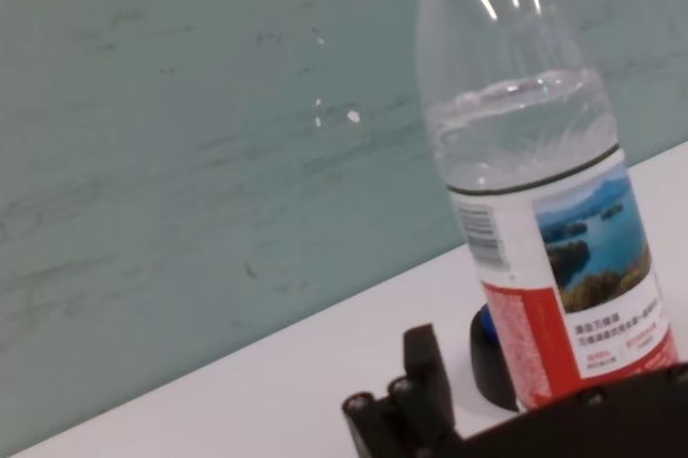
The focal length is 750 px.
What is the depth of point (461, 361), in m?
0.414
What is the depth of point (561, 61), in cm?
24.2
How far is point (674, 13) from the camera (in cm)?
65.0
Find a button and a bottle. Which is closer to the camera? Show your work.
Button: at (490, 352), depth ≈ 35.4 cm
Bottle: at (537, 172), depth ≈ 23.9 cm
Depths: 23.9 < 35.4
Closer to the camera: bottle
